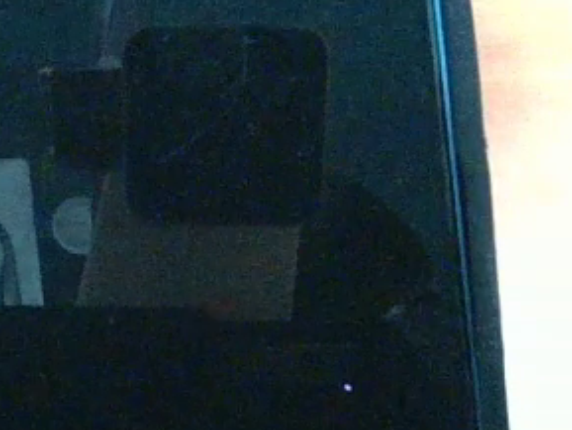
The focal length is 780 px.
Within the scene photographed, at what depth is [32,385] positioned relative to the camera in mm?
79

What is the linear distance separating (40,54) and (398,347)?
0.156 feet

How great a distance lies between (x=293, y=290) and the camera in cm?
8.0

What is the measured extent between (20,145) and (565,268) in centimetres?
6.9

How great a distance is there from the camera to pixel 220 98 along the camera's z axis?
77mm

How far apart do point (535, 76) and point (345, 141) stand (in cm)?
3.3

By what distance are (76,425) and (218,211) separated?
0.03 m

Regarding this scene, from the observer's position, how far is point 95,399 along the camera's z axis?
8.0 centimetres

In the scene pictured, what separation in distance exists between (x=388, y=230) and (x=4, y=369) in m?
0.04

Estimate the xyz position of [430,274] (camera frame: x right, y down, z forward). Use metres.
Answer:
(0.015, 0.006, 0.083)

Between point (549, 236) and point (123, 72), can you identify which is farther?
point (549, 236)

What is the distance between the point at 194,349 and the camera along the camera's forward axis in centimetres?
8.0

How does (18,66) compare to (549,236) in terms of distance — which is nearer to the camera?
(18,66)

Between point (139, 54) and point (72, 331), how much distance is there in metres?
0.03

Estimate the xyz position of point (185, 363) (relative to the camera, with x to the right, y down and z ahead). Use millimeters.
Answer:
(-11, 16, 80)

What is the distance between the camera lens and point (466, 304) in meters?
0.08

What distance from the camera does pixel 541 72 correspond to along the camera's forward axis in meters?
0.10

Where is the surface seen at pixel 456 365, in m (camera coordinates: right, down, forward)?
(0.018, 0.016, 0.085)

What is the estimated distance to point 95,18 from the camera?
75mm

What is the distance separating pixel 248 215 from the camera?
0.258 feet
